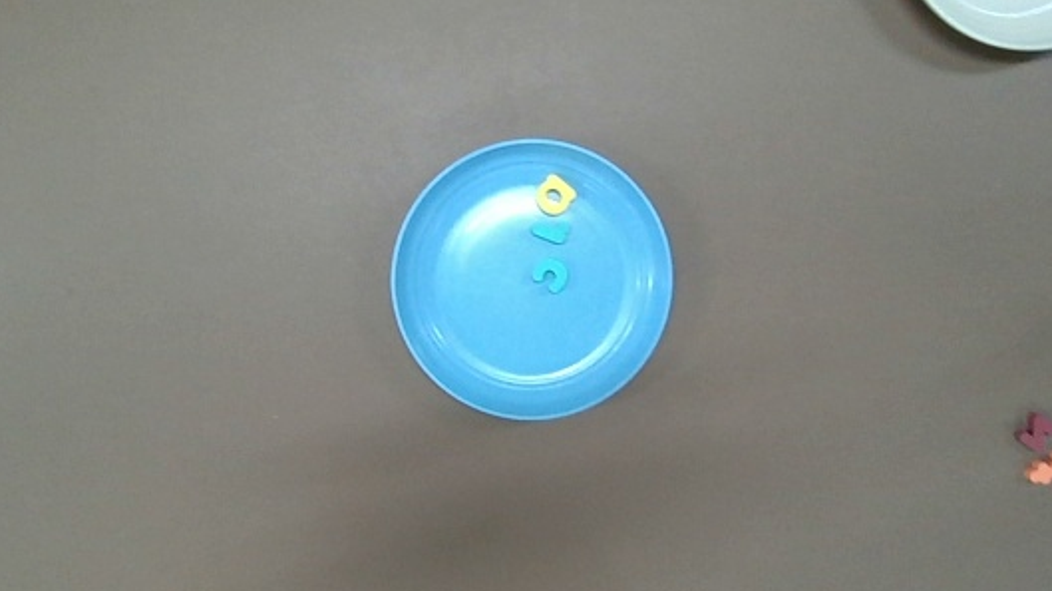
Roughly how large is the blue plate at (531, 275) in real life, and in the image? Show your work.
Physical span ≈ 19.6 cm
Edges: (392, 279), (671, 279)
Span in pixels = 671 - 392 = 279 px
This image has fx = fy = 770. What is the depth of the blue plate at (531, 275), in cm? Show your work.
Distance from the camera = focal length × physical span / span in pixels = 770 × 19.6 / 279 = 54.1 cm
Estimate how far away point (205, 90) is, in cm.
54.9
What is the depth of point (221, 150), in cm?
55.4
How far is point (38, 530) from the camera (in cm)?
58.6
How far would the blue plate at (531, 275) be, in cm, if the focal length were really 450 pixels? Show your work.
Distance from the camera = focal length × physical span / span in pixels = 450 × 19.6 / 279 = 31.6 cm
